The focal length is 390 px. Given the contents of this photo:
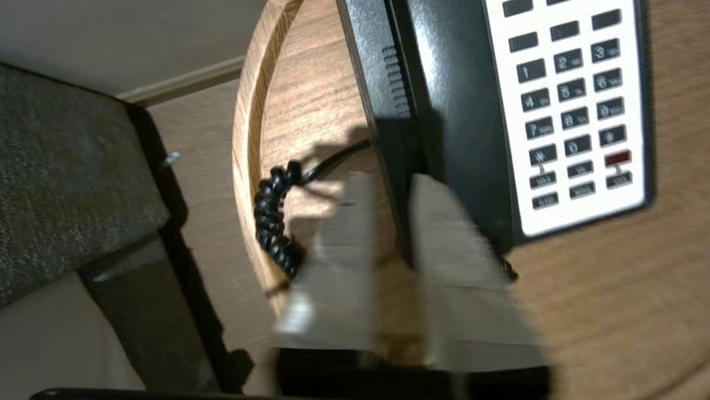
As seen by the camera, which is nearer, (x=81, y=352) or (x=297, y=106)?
(x=297, y=106)

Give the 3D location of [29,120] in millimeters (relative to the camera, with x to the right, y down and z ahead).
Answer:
(-396, -96, 470)

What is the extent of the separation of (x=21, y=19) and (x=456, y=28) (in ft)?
1.58

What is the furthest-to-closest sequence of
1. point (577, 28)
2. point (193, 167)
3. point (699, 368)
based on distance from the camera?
point (193, 167)
point (699, 368)
point (577, 28)

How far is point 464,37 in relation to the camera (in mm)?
191

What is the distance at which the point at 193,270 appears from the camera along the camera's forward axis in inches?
34.64

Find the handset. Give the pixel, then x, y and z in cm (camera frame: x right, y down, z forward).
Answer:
(456, 104), at (5.3, -4.9, 19.8)

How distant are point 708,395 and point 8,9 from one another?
695 millimetres

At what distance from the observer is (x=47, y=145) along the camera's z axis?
483mm

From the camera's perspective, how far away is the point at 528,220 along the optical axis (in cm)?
21.6

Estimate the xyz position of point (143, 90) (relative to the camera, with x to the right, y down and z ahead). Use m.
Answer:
(-0.403, -0.209, 0.739)

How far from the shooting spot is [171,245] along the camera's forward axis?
0.87m

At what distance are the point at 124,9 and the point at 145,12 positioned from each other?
0.03 metres

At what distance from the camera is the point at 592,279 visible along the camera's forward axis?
0.831 ft

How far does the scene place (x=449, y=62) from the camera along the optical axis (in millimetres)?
194

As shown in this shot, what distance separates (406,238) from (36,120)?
51.6 cm

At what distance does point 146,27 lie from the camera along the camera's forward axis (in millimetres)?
524

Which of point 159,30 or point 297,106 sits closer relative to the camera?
point 297,106
